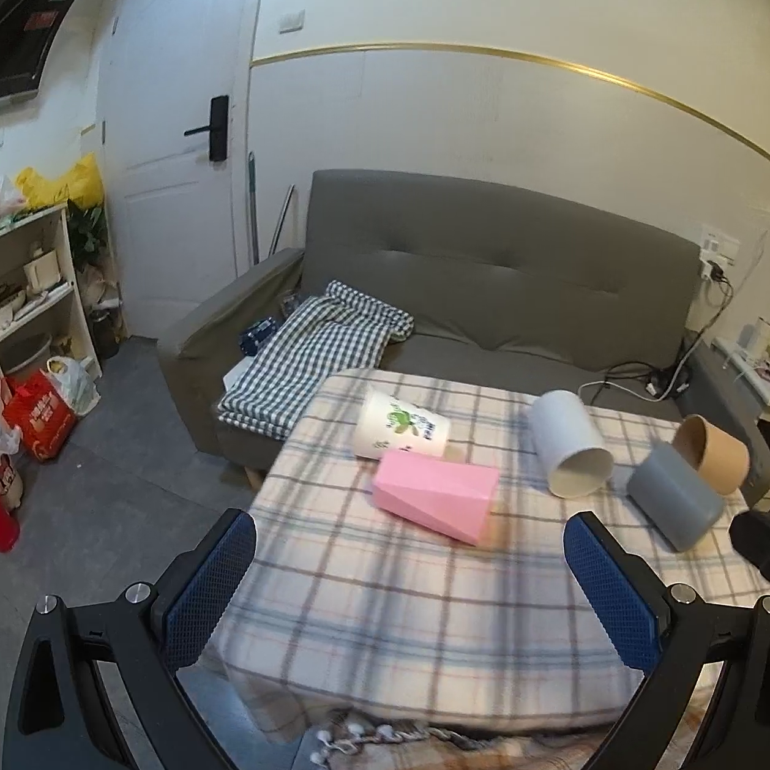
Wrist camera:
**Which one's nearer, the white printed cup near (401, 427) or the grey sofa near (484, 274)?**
white printed cup

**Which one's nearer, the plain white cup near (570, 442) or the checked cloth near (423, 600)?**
checked cloth

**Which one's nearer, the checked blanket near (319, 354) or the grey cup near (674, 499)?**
grey cup

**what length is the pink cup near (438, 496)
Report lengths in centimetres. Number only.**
9.8

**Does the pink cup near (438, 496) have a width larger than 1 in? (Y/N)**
Y.

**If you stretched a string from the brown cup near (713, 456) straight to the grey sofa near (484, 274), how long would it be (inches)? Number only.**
30.5

